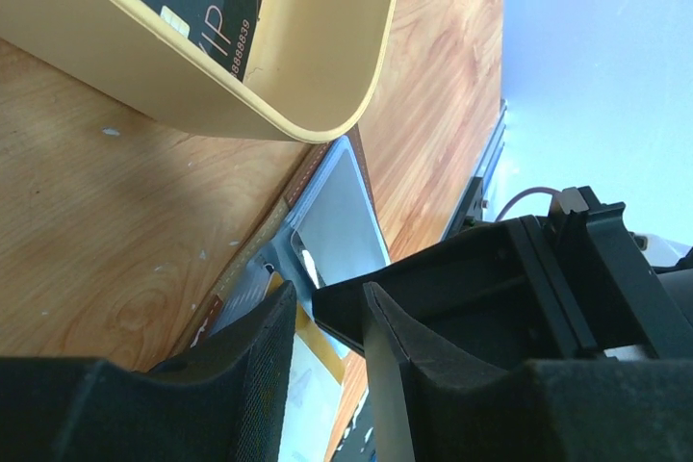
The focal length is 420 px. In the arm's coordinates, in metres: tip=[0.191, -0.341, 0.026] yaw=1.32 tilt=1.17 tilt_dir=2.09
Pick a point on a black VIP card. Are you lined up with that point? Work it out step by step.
Black VIP card: at (215, 21)
Spot straight below the gripper: (324, 286)
Error right in the image ~ -0.041 m
Error up in the image ~ 0.079 m
Image right, in the arm's axes = (cos(yaw), sin(yaw)) = (cos(1.32), sin(1.32)) = (0.248, 0.969)
Image up, in the arm's axes = (-sin(yaw), cos(yaw)) = (-0.969, 0.248)
Move = error right * image right + error up * image up = -0.041 * (0.248, 0.969) + 0.079 * (-0.969, 0.248) = (-0.087, -0.020) m
Goal = tip + move = (0.191, -0.341) + (-0.087, -0.020) = (0.104, -0.361) m
Length of the move = sqrt((-0.087)**2 + (-0.020)**2) = 0.089 m
Lined up (within 0.02 m)? 0.089 >= 0.02, so no
